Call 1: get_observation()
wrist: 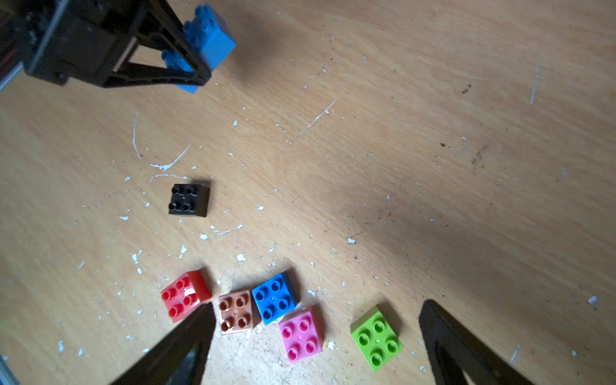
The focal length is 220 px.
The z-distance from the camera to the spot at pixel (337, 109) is 25.4 cm.
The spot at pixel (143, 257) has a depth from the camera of 24.2 cm.
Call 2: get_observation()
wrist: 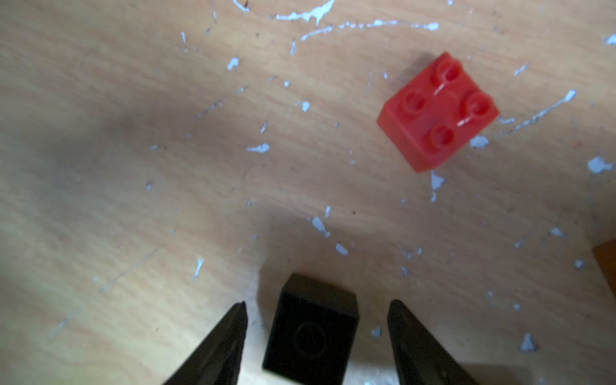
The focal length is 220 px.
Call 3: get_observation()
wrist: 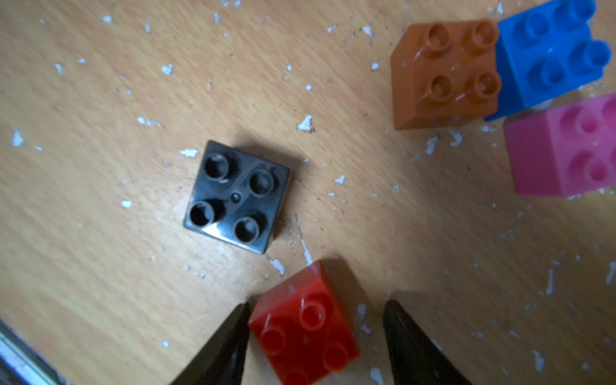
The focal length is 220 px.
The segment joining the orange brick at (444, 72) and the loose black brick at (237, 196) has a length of 8.2 cm.
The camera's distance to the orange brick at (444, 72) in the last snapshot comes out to 7.4 cm.
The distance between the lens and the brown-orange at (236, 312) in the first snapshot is 19.8 cm.
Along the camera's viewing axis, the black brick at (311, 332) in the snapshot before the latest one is 8.7 cm out.
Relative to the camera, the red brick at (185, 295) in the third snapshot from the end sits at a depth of 20.7 cm.
